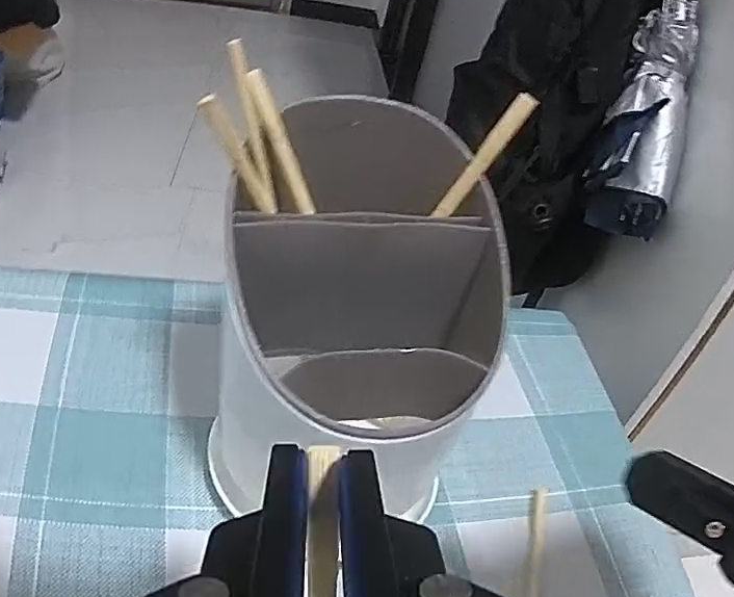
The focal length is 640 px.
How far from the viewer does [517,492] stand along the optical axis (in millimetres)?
340

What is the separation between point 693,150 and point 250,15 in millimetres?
2147

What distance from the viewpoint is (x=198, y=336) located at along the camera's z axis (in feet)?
1.24

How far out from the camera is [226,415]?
0.26 metres

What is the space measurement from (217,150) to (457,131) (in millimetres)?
912

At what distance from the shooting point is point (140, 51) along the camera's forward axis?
1.80m

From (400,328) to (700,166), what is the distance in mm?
388

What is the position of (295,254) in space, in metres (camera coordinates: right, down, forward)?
(-0.027, -0.017, 0.241)

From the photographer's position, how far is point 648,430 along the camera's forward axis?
0.58 meters

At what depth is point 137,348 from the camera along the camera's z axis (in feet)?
1.17

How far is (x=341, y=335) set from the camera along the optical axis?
273 millimetres

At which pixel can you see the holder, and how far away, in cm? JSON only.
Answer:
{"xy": [359, 320], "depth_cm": 27.1}

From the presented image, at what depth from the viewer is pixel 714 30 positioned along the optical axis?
482 millimetres

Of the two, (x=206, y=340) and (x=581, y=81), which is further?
(x=581, y=81)

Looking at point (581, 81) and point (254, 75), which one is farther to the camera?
point (581, 81)

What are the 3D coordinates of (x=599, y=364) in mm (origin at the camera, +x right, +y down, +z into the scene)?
(244, 68, 640)

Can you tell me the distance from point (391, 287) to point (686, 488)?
14.2 centimetres

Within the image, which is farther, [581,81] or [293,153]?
[581,81]
